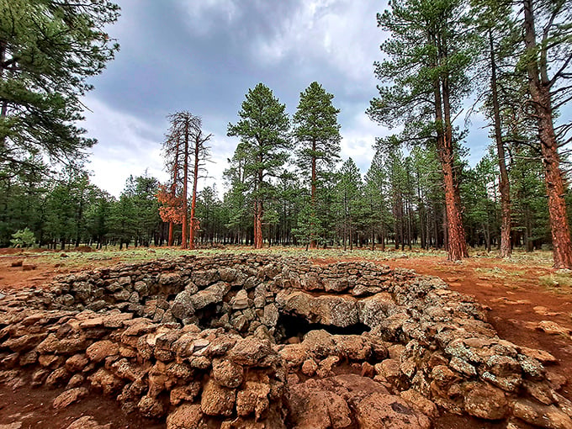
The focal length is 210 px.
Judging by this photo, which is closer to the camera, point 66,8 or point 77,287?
point 77,287

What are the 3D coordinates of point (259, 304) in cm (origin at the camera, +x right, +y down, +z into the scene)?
(-95, 326, 750)

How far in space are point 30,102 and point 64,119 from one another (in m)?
1.26

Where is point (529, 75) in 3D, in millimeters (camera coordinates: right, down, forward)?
(8925, -5102, 7629)

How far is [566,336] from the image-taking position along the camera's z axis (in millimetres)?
2992

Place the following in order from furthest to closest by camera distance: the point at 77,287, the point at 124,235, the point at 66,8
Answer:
the point at 124,235 → the point at 66,8 → the point at 77,287

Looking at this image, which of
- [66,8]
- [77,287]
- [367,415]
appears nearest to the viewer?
[367,415]

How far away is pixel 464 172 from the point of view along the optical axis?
53.0 feet

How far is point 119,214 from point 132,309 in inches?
1057

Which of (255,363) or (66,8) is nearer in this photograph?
(255,363)

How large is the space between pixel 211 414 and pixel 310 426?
100cm

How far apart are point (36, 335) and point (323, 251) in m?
13.3

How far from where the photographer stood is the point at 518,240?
35.1m

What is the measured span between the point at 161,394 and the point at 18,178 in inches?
529

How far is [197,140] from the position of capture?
16438 millimetres

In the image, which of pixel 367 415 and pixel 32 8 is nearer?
pixel 367 415

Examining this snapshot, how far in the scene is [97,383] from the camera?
8.29ft

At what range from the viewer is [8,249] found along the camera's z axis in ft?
42.1

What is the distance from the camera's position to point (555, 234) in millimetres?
6836

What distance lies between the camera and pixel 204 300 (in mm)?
7387

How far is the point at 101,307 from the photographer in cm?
586

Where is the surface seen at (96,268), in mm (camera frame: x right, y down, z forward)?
(-6589, 1885, 7230)

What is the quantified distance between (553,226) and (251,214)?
1694 centimetres
